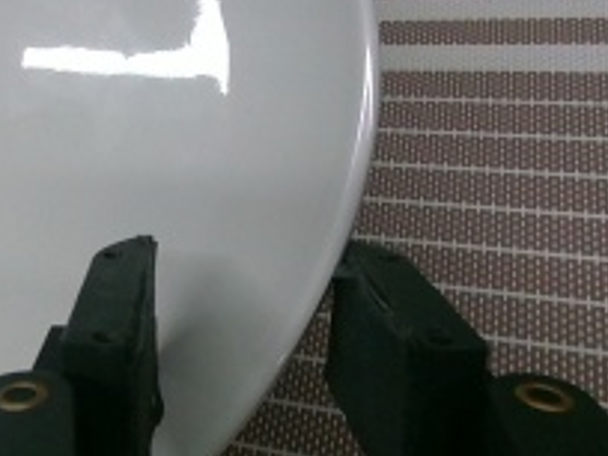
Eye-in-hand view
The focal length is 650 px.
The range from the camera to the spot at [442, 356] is 0.073 m.
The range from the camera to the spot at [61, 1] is 0.141 m.
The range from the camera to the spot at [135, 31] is 0.128 m.
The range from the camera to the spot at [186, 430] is 0.083 m.
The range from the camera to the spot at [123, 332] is 0.068 m.
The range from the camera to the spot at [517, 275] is 0.180 m.
